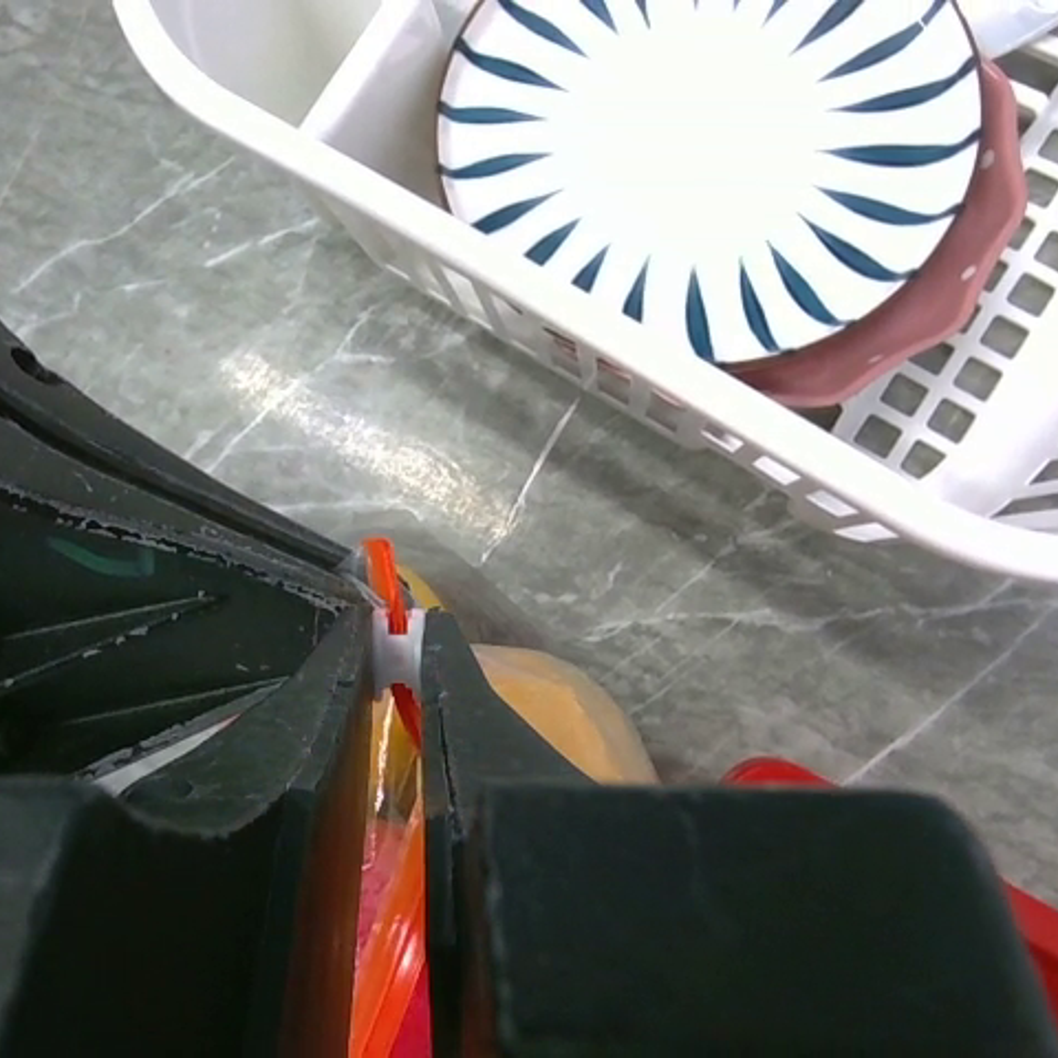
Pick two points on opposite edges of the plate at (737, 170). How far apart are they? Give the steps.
True span ≈ 19.3 cm
Edges: (441, 181), (968, 181)
Apparent span = 968 - 441 = 527 px
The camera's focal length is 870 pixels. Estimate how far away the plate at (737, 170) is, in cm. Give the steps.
Depth = focal length × true span / apparent span = 870 × 19.3 / 527 = 31.9 cm
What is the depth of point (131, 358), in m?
0.430
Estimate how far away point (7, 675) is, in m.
0.141
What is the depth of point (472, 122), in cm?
34.7
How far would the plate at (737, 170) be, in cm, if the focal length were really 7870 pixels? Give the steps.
Depth = focal length × true span / apparent span = 7870 × 19.3 / 527 = 288.2 cm
